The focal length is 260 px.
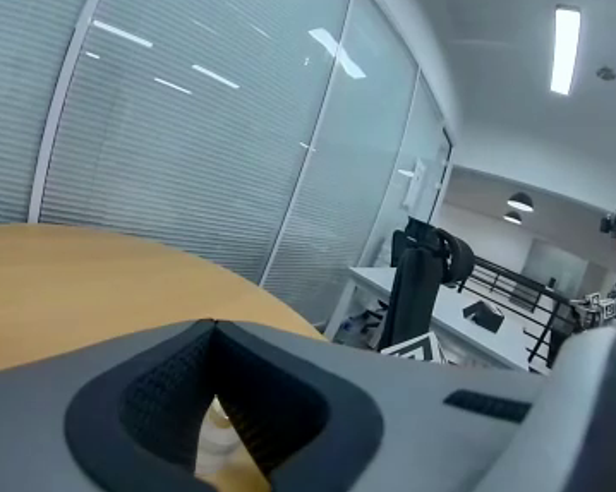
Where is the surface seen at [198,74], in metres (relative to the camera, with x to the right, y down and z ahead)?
(-0.340, -0.583, 0.697)

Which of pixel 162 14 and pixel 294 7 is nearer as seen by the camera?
pixel 162 14

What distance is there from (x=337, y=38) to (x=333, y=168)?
0.70 m

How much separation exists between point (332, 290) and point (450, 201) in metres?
2.96

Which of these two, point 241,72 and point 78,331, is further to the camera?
point 241,72

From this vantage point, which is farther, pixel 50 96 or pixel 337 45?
pixel 337 45

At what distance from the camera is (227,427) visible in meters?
0.25

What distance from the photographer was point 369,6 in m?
1.20

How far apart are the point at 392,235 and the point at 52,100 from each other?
2635mm

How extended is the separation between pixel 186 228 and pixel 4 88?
0.79 meters

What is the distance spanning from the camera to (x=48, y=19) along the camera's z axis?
283 millimetres

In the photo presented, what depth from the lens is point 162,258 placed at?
0.71 m

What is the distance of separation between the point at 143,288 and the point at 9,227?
0.45 meters

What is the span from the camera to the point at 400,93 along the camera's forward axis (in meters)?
1.76

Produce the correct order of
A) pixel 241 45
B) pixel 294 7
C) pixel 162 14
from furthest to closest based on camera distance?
pixel 294 7 → pixel 241 45 → pixel 162 14

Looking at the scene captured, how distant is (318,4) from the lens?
936mm

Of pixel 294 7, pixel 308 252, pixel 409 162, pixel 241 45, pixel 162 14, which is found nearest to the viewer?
pixel 162 14

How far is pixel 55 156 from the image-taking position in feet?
1.56

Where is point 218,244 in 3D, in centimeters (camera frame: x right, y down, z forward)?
(-37.9, 0.0, 108.3)

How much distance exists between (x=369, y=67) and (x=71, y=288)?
5.762 feet

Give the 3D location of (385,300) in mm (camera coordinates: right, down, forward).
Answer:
(380, 268, 1338)

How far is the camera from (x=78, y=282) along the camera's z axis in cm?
41.1

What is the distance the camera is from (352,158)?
5.137ft
